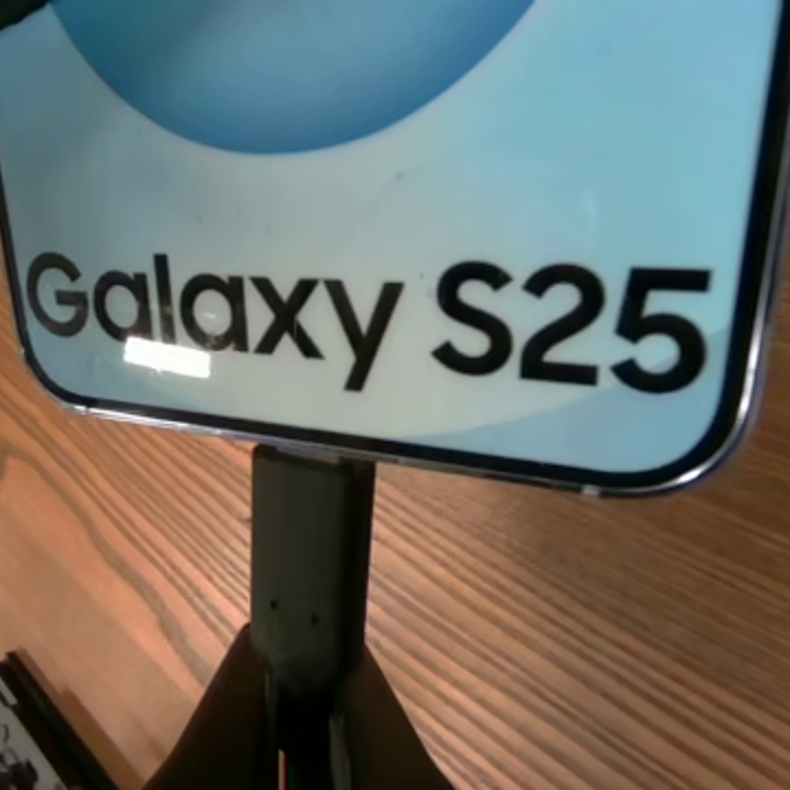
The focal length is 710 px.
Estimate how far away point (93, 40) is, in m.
0.06
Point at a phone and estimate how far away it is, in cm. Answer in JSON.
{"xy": [376, 222], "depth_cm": 5.6}
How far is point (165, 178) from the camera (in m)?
0.06
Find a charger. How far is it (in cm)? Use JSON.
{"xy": [310, 540], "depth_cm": 7.4}
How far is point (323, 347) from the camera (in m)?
0.06
